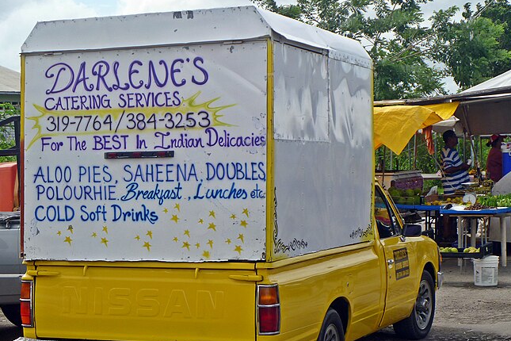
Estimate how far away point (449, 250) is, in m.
14.141
